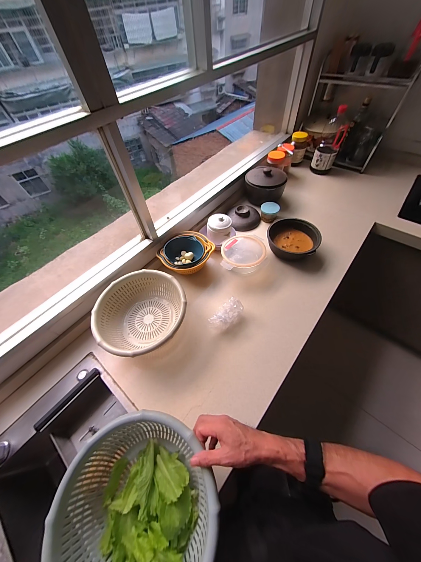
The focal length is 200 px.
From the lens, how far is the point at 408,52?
2.965 ft

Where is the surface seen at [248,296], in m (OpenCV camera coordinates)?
(0.140, 0.057, 0.727)

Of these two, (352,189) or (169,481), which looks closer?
(169,481)

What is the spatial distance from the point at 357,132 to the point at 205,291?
4.219ft

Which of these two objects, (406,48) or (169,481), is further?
(406,48)

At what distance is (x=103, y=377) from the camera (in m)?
0.605

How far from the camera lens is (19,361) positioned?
588 millimetres

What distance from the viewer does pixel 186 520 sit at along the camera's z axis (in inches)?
14.34

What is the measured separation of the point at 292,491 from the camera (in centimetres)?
33.2

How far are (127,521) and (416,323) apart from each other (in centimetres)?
169.0

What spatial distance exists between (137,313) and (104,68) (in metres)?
0.620

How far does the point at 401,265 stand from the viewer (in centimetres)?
110.0

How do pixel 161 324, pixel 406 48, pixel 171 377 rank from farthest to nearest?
1. pixel 406 48
2. pixel 161 324
3. pixel 171 377

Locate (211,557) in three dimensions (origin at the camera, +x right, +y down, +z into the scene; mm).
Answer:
(1, 418, 298)

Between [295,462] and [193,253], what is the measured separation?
659 mm

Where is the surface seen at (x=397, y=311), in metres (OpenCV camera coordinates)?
(1.206, 0.201, 1.290)

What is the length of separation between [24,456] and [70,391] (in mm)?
236

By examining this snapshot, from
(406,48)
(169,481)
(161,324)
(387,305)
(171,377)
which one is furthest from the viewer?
(387,305)

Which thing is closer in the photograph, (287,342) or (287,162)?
(287,342)

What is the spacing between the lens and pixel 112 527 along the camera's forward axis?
379 millimetres

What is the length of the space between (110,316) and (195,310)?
28.3cm

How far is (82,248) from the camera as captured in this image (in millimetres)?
787

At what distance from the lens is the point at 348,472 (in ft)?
0.967
